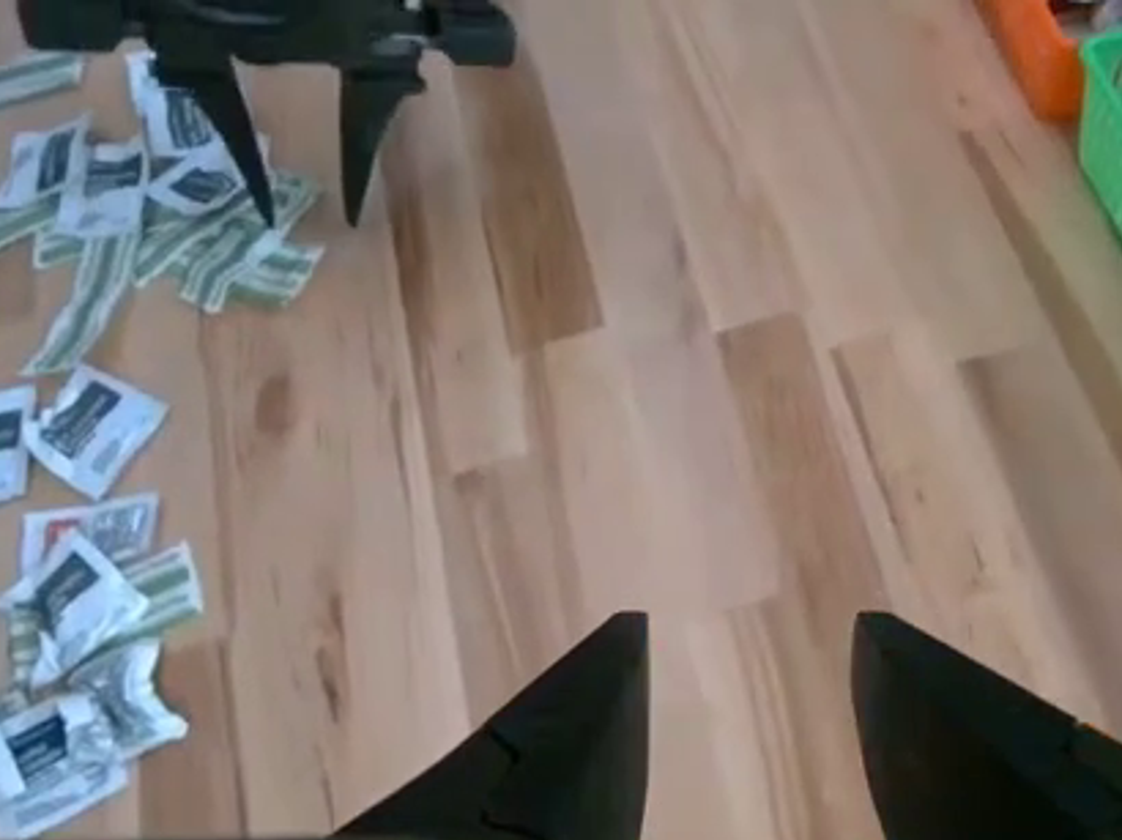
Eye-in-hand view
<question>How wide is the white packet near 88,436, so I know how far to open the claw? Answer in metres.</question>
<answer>0.049 metres</answer>
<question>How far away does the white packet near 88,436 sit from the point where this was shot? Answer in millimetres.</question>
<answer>394 millimetres</answer>
